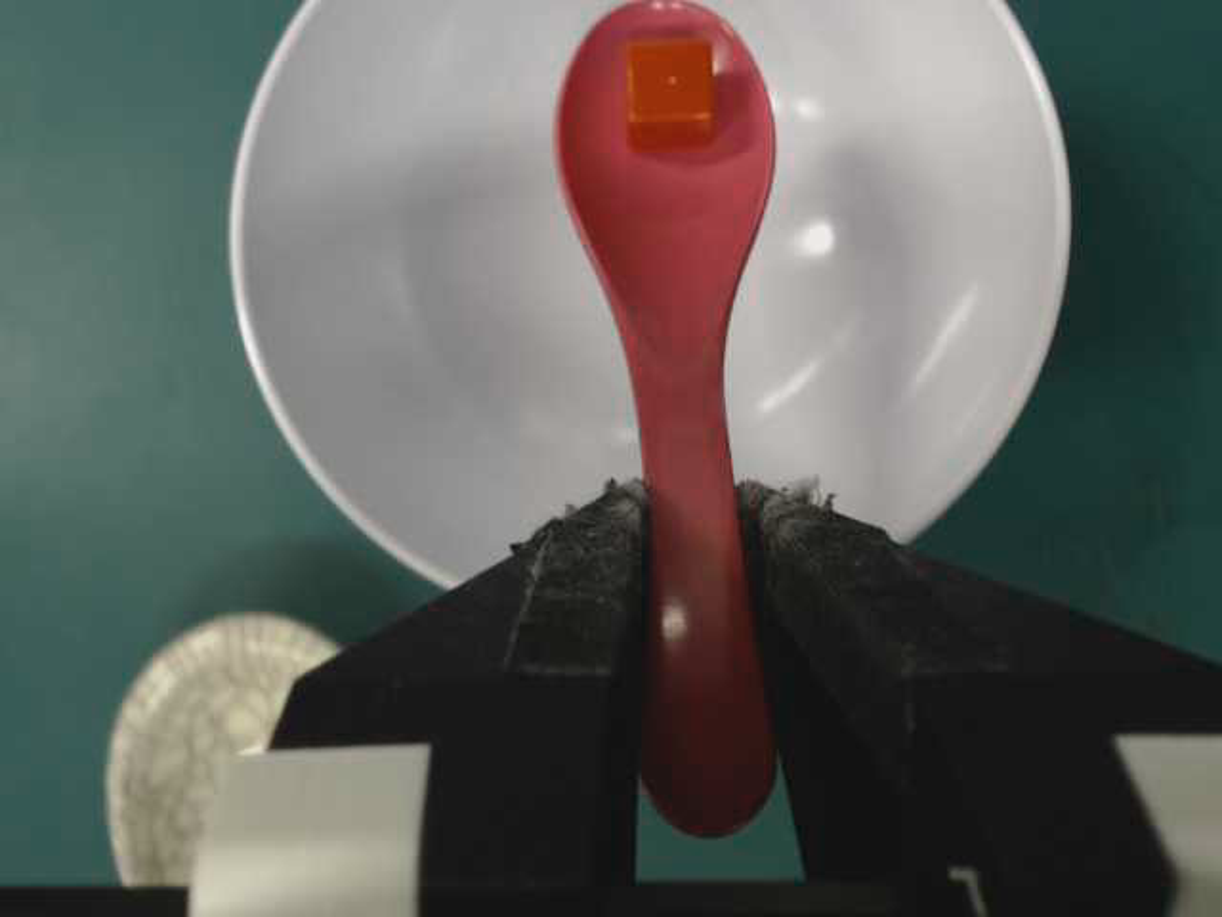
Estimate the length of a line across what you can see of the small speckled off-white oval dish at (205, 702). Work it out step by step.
Real size ≈ 5.8 cm
Opposite edges: (115, 854), (268, 614)
Apparent size = √((268 − 115)² + (854 − 614)²) = 285 px
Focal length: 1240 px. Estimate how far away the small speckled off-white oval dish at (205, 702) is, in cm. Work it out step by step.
Depth = focal length × real size ÷ apparent size = 1240 × 5.8 ÷ 285 = 25.2 cm
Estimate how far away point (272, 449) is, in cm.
29.2
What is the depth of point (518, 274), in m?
0.279
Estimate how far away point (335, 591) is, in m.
0.286
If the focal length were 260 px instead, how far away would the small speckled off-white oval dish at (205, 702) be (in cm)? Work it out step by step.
Depth = focal length × real size ÷ apparent size = 260 × 5.8 ÷ 285 = 5.3 cm
